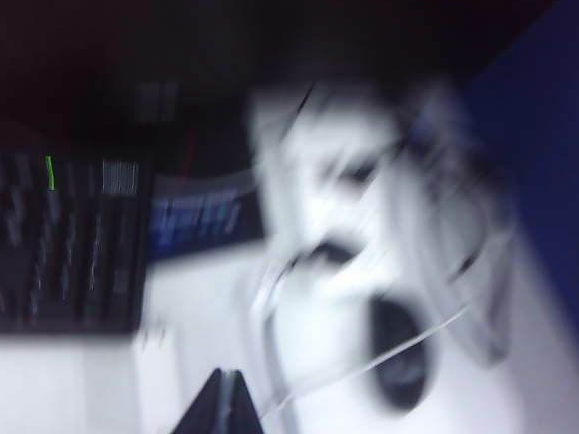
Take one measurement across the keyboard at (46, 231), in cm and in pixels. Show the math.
True size ≈ 15.3 cm
Edge pixels: (46, 332), (47, 147)
Apparent size = √((47 − 46)² + (332 − 147)²) = 185 px
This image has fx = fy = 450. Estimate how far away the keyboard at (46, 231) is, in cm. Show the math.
Depth = focal length × true size ÷ apparent size = 450 × 15.3 ÷ 185 = 37.2 cm
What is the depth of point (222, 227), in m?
0.455
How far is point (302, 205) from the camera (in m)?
0.470
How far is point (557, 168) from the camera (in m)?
0.599
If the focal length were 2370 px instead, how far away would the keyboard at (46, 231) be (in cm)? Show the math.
Depth = focal length × true size ÷ apparent size = 2370 × 15.3 ÷ 185 = 196.0 cm
